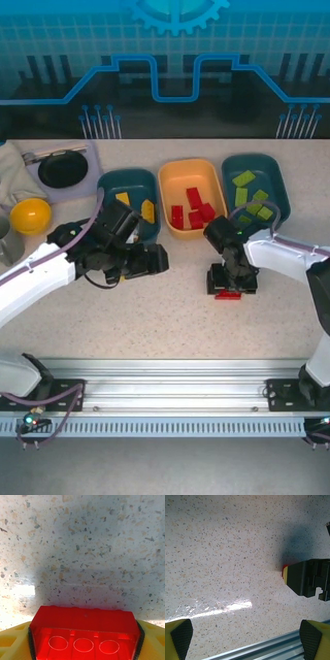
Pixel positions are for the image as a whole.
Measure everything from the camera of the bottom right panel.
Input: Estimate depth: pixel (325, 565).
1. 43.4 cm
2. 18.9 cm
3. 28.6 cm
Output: 2
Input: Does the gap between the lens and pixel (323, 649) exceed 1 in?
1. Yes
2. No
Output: 1
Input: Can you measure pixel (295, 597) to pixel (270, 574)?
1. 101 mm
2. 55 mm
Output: 1
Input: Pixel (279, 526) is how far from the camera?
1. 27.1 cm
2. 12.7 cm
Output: 1
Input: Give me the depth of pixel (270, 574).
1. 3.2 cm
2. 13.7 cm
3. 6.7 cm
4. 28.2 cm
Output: 4
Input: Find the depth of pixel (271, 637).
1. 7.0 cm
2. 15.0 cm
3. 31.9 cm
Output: 3
